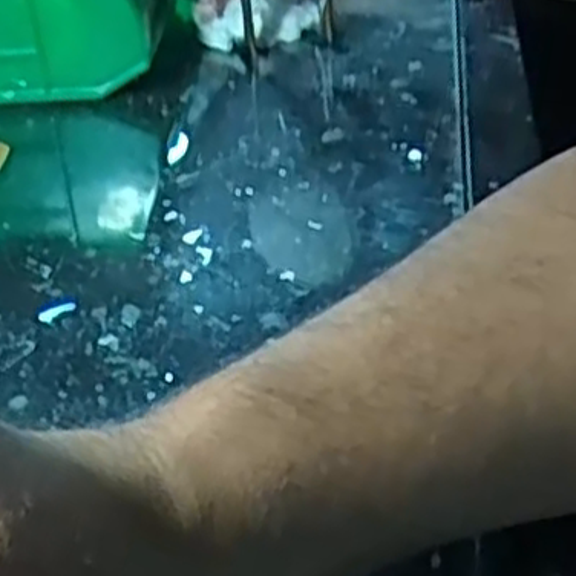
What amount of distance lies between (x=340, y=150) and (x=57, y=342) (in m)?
0.169

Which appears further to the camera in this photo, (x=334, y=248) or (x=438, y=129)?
(x=438, y=129)

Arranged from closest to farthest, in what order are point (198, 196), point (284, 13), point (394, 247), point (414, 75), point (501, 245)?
point (501, 245), point (394, 247), point (198, 196), point (414, 75), point (284, 13)

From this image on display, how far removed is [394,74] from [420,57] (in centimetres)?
2.5

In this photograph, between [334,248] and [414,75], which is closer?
[334,248]

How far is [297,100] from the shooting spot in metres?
0.511

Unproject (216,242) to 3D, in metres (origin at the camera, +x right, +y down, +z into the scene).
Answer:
(-0.028, -0.018, 0.400)

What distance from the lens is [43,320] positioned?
1.200 ft

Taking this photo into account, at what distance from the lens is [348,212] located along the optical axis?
0.416 m

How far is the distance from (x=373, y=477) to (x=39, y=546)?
8.2 centimetres

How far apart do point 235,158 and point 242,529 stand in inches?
11.49

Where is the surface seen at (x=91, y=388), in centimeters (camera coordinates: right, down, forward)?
(-6.4, 3.3, 33.5)

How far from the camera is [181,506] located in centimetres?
18.4

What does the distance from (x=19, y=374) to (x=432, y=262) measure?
15.7 centimetres

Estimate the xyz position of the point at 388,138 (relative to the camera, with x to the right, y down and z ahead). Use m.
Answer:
(0.046, -0.068, 0.469)

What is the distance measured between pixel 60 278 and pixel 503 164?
19.5 centimetres

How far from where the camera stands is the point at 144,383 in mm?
334

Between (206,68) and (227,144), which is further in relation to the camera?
(206,68)

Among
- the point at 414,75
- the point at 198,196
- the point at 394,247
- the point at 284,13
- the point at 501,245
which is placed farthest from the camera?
the point at 284,13

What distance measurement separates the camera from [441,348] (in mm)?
228

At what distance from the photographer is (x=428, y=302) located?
0.777 ft

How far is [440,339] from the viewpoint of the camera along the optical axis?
0.229 m

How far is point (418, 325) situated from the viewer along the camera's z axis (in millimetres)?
230
